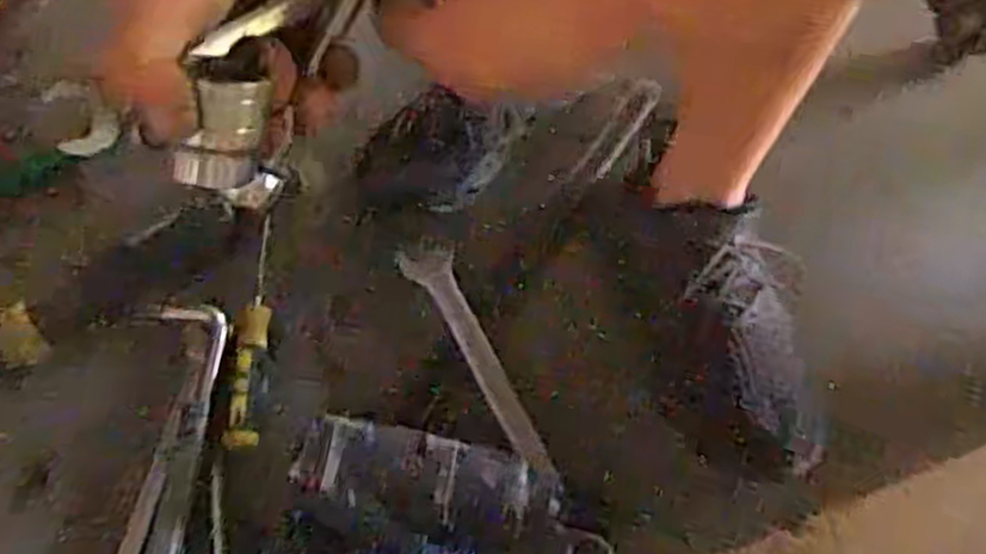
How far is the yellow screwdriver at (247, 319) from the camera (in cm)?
71.6
